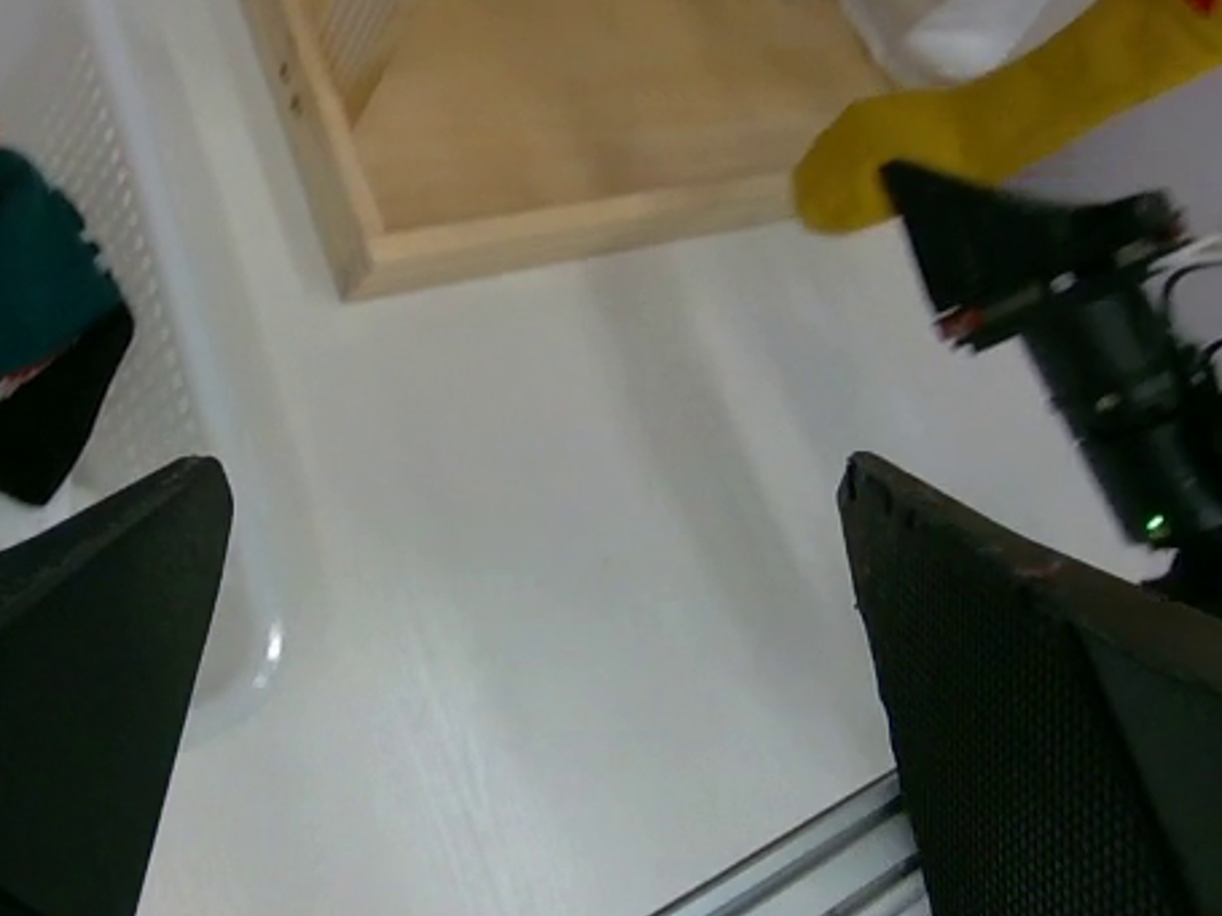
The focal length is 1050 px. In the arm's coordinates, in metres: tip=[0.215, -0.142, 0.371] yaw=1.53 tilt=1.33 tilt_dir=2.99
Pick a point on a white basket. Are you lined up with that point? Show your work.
White basket: at (4, 33)
Spot straight below the gripper: (224, 692)
Gap right in the image ≈ -0.129 m
Gap up in the image ≈ 0.281 m
Image right, in the arm's axes = (cos(yaw), sin(yaw)) = (cos(1.53), sin(1.53)) = (0.041, 0.999)
Image up, in the arm's axes = (-sin(yaw), cos(yaw)) = (-0.999, 0.041)
Move = gap right × image right + gap up × image up = -0.129 × (0.041, 0.999) + 0.281 × (-0.999, 0.041) = (-0.286, -0.117) m
New position = tip + move = (0.215, -0.142) + (-0.286, -0.117) = (-0.071, -0.259) m
Length of the move = √((-0.286)² + (-0.117)²) = 0.309 m
Lined up (within 0.02 m)? 0.309 ≥ 0.02, so no
